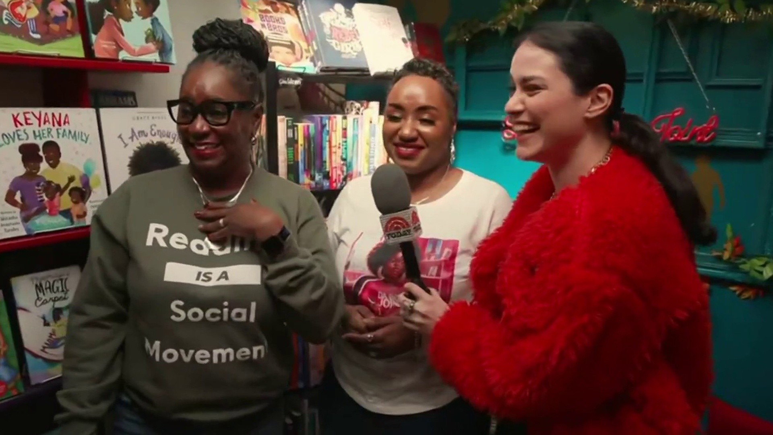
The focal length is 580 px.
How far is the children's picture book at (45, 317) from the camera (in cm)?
150.9
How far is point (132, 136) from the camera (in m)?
1.640
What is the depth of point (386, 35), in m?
2.416
